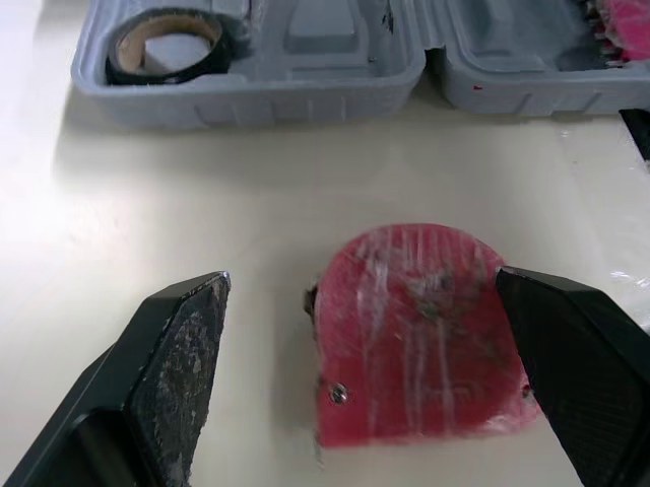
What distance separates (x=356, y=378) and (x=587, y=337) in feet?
0.149

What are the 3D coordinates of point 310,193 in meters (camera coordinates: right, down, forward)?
(-0.005, -0.016, 0.125)

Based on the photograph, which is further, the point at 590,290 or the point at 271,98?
the point at 271,98

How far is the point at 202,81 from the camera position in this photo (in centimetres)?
12.7

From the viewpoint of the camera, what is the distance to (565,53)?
15.4cm

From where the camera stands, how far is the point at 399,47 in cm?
13.7

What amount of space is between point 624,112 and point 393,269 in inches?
4.60

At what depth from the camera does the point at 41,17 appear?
0.152m

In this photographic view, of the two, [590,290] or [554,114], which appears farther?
[554,114]

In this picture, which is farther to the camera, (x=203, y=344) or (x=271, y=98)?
(x=271, y=98)

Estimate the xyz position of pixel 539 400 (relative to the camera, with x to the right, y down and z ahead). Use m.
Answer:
(0.043, 0.031, 0.081)

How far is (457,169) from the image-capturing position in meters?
0.131

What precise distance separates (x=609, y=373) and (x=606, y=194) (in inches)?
3.66

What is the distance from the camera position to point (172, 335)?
0.067 m

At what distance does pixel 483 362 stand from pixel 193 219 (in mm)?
88

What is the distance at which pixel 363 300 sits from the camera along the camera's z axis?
96mm

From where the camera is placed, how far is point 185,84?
0.126 meters

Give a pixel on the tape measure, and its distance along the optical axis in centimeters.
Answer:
(411, 334), 9.3 centimeters
